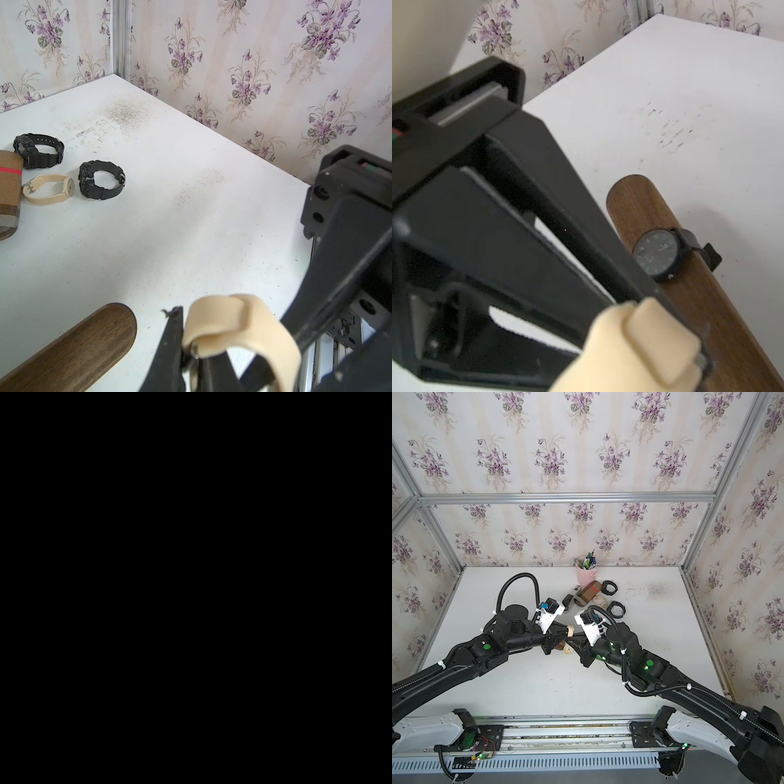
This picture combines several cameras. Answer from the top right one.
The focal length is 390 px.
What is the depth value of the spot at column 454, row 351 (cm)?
11.1 centimeters.
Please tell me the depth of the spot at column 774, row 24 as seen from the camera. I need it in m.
0.663 meters.
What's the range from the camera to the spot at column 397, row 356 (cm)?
11.1 centimeters.
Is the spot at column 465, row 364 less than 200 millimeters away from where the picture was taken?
Yes.
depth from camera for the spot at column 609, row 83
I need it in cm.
67.5 centimeters.
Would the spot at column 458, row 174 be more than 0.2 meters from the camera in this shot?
No.
